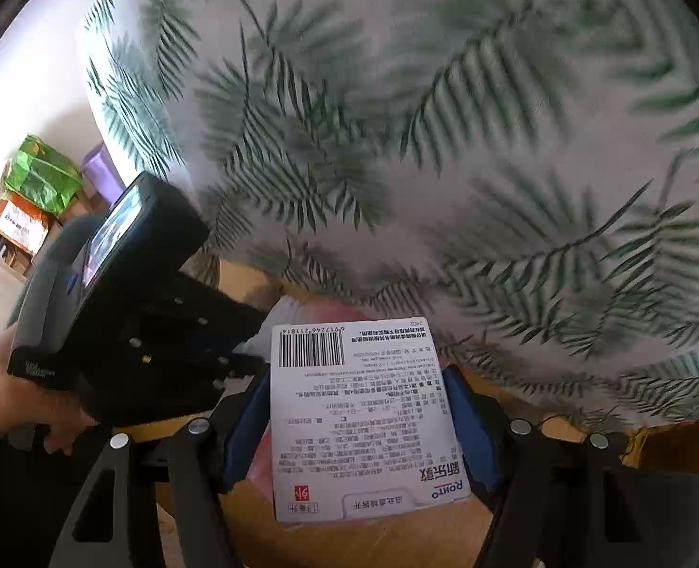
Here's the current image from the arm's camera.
From the lens, the spot at pixel (544, 443) is about 59mm away.
The estimated distance from the spot at pixel (343, 48) to the spot at pixel (544, 443) is 165mm.
The camera sees the spot at pixel (592, 184) at a depth of 85mm.
The distance from the camera to the spot at pixel (314, 190) is 201mm.
Comparing the spot at pixel (357, 495) with the spot at pixel (563, 438), the object at greater depth is the spot at pixel (563, 438).
The range from the camera to the spot at pixel (343, 48) is 99mm.
The estimated depth of the spot at pixel (284, 149) from the camera is 178mm.
